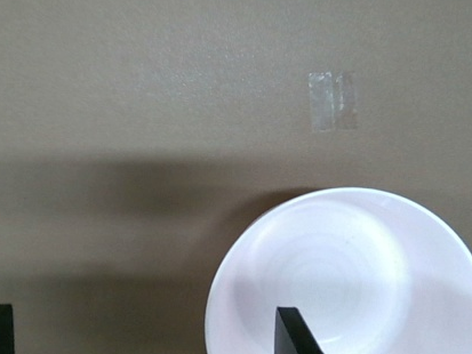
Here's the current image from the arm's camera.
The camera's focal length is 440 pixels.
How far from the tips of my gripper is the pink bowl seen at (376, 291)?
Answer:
130 millimetres
